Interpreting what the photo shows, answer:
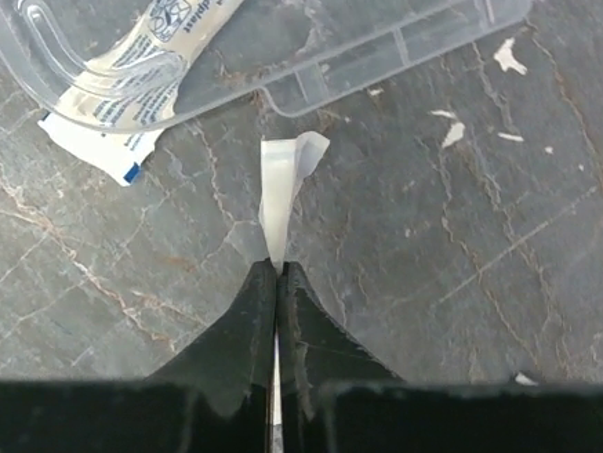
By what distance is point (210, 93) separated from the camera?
153 millimetres

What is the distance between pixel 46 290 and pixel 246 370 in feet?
0.351

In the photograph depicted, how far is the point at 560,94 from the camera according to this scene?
170 mm

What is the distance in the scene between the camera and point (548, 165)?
17.7 centimetres

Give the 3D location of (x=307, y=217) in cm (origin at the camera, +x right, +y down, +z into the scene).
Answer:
(0.1, -0.3, 17.1)

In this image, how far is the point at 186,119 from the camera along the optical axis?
155 mm

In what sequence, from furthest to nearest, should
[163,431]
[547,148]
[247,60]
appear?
[547,148]
[247,60]
[163,431]

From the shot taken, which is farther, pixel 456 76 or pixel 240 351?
pixel 456 76

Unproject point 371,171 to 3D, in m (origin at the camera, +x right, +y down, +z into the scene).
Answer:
(0.020, -0.015, 0.169)

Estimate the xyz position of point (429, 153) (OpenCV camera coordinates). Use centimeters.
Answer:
(3.6, -2.1, 17.0)

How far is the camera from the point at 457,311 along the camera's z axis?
19.2cm

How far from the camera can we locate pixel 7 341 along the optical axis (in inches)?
6.71

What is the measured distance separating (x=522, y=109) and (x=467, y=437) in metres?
0.154

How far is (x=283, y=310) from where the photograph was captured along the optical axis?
0.110m

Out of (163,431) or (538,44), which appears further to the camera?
(538,44)

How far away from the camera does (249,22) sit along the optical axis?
0.487ft

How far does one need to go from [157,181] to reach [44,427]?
132 mm

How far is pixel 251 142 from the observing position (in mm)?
160

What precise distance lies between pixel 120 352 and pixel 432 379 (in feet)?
0.330

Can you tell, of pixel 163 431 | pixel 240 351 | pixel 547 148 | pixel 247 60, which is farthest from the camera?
pixel 547 148

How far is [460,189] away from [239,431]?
143 mm
